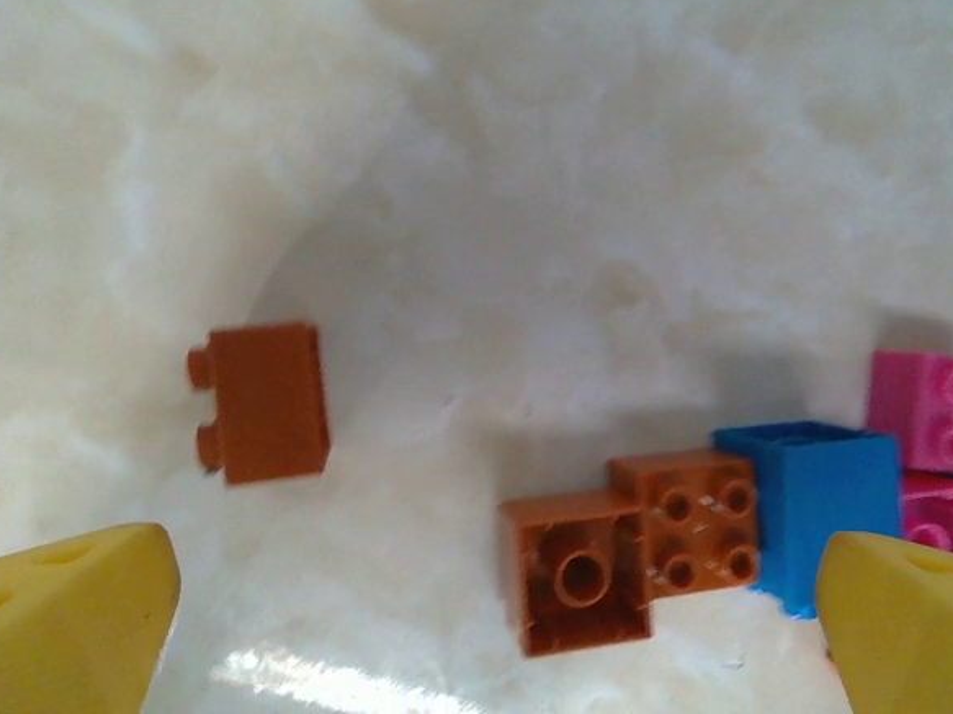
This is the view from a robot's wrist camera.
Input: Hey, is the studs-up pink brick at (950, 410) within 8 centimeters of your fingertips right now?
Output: nope
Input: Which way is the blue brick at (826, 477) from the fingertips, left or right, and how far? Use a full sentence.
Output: In the left-right direction, the blue brick at (826, 477) is displaced from the claw by 7.8 centimeters to the right.
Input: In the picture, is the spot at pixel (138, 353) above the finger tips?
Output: Yep.
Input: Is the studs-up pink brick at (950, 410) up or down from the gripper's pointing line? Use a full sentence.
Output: In the tool frame, the vertical direction toward the studs-up pink brick at (950, 410) is down.
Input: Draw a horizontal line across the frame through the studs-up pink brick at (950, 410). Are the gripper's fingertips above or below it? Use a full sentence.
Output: The gripper's fingertips appear below the studs-up pink brick at (950, 410) in the frame.
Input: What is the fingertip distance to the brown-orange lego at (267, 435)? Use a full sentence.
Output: Distance from the claw tips to the brown-orange lego at (267, 435) is estimated at 5.7 centimeters.
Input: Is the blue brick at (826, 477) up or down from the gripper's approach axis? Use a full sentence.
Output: In gripper coordinates, pointing straight at the blue brick at (826, 477) requires the gripper to move down.
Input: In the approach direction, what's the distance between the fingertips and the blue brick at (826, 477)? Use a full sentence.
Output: The gripper's remaining advance to be level with the blue brick at (826, 477) is 5.2 centimeters.
